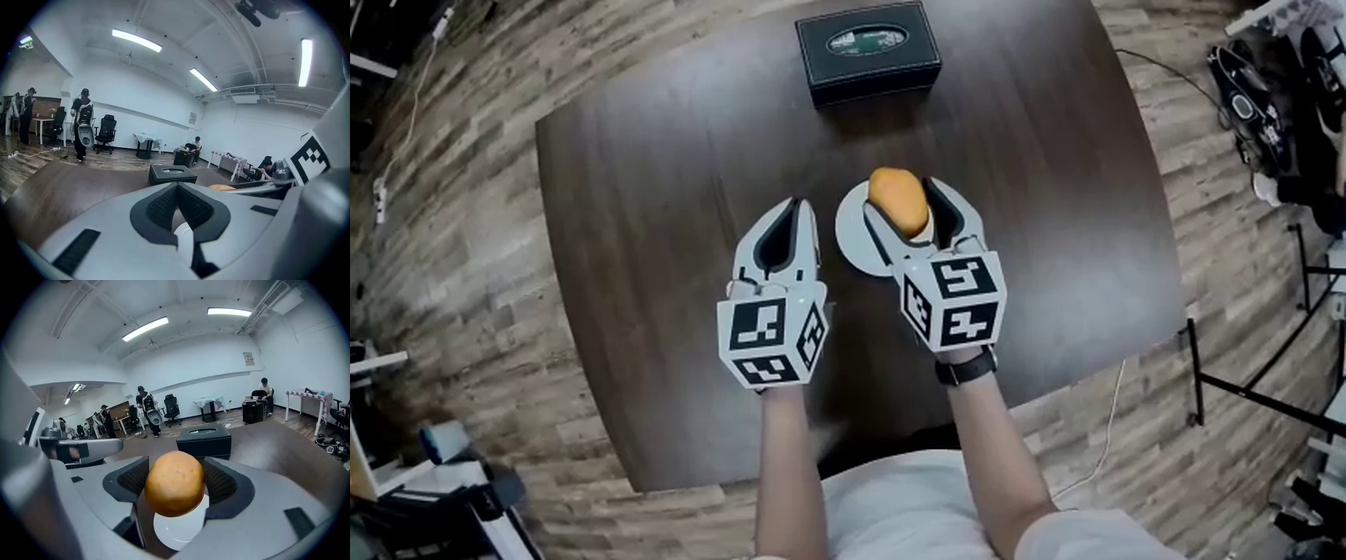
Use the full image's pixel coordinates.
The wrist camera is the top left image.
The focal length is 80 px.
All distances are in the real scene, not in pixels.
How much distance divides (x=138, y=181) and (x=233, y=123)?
156.65 inches

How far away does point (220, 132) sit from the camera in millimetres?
3629

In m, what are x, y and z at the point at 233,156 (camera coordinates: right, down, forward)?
(1.868, 0.538, 2.366)

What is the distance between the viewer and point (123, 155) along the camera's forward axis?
2403 mm

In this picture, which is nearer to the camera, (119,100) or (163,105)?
(119,100)

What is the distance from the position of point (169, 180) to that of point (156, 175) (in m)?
0.060

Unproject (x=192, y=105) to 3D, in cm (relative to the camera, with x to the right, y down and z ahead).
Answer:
(81.9, -179.3, 408.6)

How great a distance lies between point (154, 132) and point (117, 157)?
5.755ft

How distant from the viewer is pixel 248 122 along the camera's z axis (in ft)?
8.754

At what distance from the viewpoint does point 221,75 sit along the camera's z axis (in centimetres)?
241.1

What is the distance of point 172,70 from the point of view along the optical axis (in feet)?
8.943

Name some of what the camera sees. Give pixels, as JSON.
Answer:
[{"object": "plate", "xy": [183, 229]}]

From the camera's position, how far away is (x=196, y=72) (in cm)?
197.7

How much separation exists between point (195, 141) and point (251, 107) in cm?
275.7

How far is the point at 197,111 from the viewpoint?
435.3cm

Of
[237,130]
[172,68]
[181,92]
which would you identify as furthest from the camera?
[181,92]

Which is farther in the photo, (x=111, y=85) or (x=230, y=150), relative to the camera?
(x=230, y=150)

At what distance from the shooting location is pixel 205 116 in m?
4.409
